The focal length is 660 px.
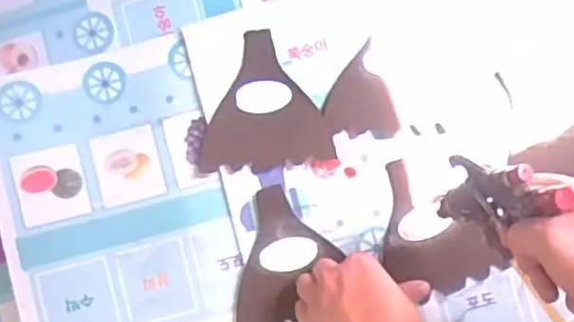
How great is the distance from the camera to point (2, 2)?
64.2cm

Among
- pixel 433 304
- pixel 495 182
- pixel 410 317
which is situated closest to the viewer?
pixel 495 182

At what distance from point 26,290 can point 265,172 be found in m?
0.24

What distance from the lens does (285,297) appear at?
23.13 inches

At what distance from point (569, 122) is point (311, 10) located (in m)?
0.25

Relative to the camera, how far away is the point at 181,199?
0.61 m

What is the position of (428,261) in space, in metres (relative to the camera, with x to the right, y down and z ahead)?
(0.125, 0.088, 0.579)

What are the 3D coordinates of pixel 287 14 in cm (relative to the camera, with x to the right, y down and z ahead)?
(0.0, -13.3, 60.7)

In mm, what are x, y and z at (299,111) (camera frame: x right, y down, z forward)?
(11, -44, 593)

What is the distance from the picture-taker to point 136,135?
618 mm

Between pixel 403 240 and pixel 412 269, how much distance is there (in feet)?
0.09

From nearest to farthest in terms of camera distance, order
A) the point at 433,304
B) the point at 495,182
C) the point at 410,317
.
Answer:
the point at 495,182, the point at 410,317, the point at 433,304

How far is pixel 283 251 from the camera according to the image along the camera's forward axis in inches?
23.16

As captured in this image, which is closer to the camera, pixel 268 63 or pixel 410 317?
pixel 410 317

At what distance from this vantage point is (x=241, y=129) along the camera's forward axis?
60.1cm

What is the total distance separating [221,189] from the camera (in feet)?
1.99

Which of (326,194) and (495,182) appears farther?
(326,194)

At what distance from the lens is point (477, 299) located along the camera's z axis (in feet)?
1.89

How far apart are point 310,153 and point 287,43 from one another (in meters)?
0.10

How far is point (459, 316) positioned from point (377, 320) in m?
0.13

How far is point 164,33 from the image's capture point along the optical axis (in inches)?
24.60

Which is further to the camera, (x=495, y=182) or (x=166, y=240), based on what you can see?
(x=166, y=240)

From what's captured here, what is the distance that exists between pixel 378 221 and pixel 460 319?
0.365 feet
